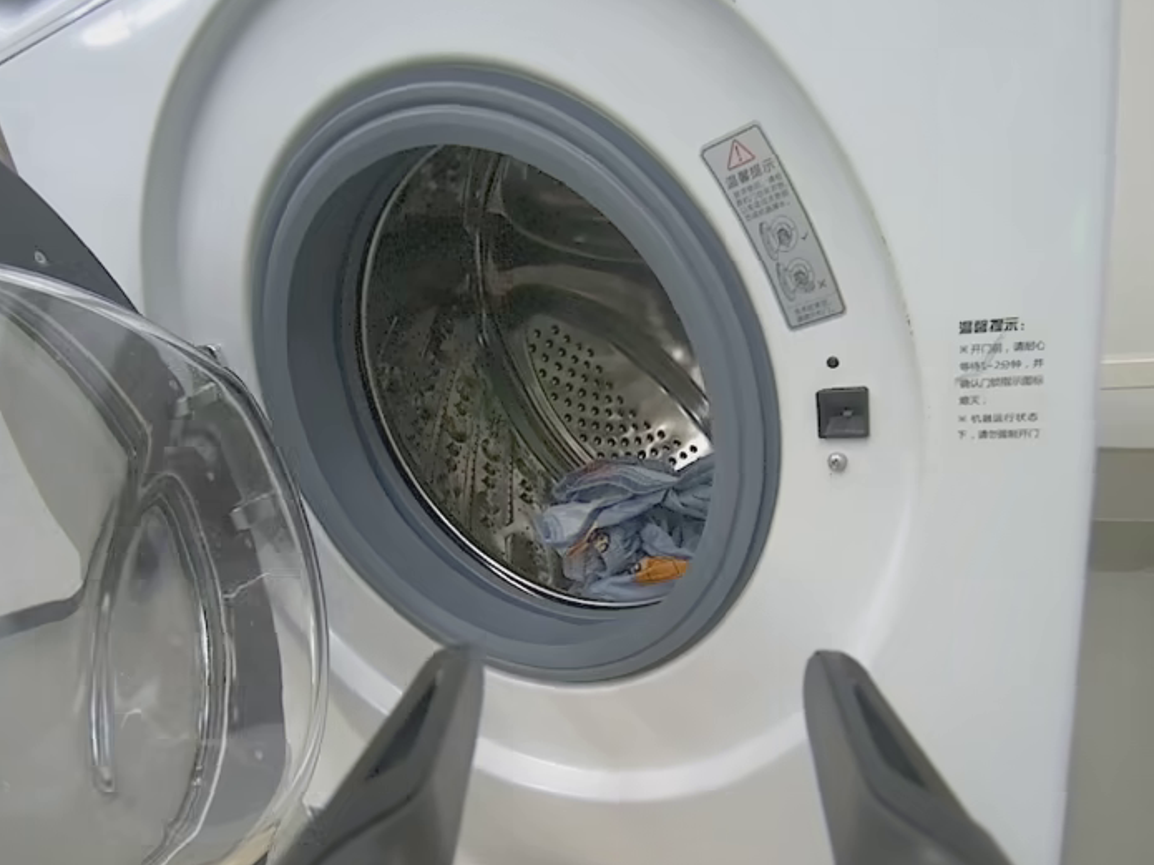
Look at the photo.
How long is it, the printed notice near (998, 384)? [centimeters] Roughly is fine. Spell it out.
five centimetres
